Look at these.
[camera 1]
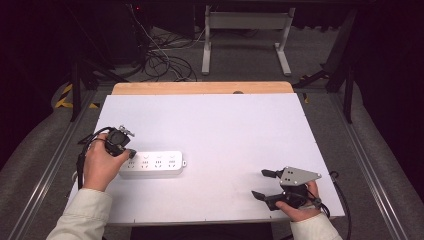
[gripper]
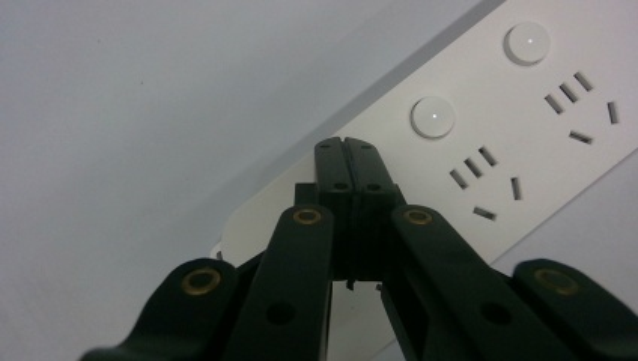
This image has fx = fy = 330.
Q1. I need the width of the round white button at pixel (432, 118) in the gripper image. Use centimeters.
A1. 1.4 cm

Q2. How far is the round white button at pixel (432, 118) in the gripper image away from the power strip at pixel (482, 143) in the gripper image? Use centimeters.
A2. 1.9 cm

